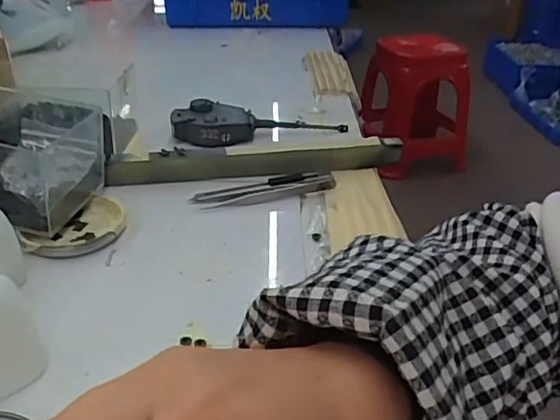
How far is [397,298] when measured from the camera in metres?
0.20

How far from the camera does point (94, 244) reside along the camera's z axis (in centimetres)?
41.2

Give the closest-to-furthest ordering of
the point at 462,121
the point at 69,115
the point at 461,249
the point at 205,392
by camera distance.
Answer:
the point at 205,392, the point at 461,249, the point at 69,115, the point at 462,121

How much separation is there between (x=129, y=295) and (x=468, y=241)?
0.770ft

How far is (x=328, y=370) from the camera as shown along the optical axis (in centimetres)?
19.4

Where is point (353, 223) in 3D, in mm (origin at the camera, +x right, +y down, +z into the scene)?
(63, 11, 483)

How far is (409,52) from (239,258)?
75.88 inches

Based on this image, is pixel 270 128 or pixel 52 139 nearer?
pixel 52 139

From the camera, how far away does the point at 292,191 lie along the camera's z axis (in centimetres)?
49.9

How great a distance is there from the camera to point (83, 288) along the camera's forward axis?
15.85 inches

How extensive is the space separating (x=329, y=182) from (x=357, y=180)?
3.6 centimetres

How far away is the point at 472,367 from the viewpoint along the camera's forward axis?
0.23m

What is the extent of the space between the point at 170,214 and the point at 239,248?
0.08 metres

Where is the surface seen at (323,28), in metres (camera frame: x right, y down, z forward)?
(0.086, -0.362, 1.127)

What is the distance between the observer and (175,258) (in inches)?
16.36

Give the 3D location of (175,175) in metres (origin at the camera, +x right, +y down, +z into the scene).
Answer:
(-0.096, -0.031, 0.518)

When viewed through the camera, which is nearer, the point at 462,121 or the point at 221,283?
the point at 221,283

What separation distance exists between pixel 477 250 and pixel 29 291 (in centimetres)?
30.3

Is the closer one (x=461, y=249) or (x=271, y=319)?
(x=271, y=319)

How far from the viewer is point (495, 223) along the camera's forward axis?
331 mm

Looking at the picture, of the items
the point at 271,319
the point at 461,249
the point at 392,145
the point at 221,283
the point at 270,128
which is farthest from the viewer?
the point at 270,128

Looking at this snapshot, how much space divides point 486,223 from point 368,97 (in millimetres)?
2111

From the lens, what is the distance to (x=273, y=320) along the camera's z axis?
22.2 centimetres
